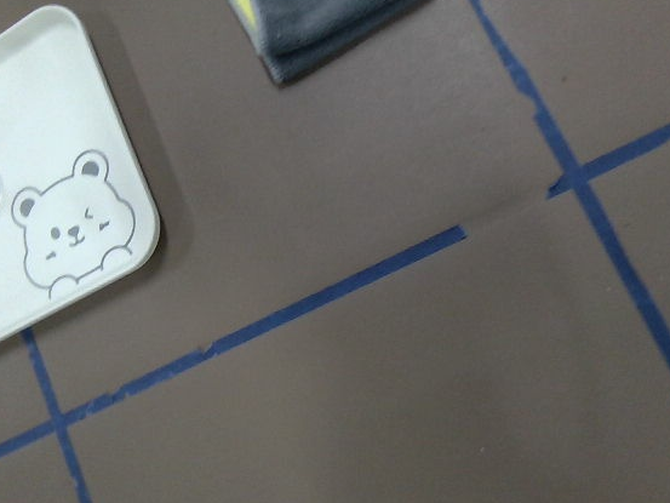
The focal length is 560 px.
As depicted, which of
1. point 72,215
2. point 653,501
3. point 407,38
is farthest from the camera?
point 72,215

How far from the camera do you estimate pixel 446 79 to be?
357 millimetres

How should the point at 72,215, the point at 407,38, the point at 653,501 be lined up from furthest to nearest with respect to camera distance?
the point at 72,215 → the point at 407,38 → the point at 653,501

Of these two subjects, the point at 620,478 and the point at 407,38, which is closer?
the point at 620,478

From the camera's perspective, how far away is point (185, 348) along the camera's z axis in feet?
1.279

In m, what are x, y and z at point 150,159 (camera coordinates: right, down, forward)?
(-0.134, -0.067, 0.411)

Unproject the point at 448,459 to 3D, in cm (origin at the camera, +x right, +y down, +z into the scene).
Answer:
(6.9, 12.6, 33.6)

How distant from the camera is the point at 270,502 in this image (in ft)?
1.193

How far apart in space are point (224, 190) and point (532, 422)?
0.816 feet

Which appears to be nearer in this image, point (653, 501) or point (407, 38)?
point (653, 501)

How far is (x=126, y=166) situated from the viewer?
41.3 cm

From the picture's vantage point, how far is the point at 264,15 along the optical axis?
370 millimetres

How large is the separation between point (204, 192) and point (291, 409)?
0.162m

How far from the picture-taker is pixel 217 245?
0.390m

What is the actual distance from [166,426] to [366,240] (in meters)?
0.190

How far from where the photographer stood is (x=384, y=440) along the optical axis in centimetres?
34.8

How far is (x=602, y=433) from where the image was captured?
1.032ft

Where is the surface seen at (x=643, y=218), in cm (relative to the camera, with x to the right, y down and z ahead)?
(17.6, -1.9, 31.9)

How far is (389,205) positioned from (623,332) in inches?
6.13

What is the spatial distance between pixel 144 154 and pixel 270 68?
0.114m

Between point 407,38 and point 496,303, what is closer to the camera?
point 496,303

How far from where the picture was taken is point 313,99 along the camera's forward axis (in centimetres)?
38.1

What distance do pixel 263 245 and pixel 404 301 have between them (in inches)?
4.05
